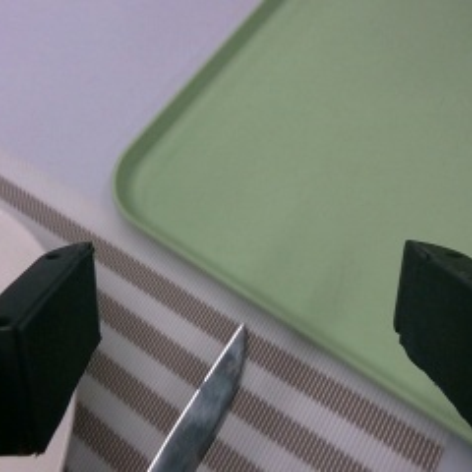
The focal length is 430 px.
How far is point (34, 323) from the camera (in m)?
0.069
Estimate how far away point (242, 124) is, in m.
0.250
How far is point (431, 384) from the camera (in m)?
0.177
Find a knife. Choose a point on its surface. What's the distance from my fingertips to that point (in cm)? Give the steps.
Where the fingertips would meet: pixel (250, 264), depth ≈ 11.4 cm
Knife: pixel (199, 408), depth ≈ 18.3 cm
Ahead = object depth − fingertip depth = 18.3 − 11.4 = 6.9 cm
Right of the fingertips ≈ -1.6 cm
Down from the fingertips ≈ 6.6 cm
Distance = √(ahead² + right² + down²) = √(6.9² + (-1.6)² + 6.6²) = 9.7 cm
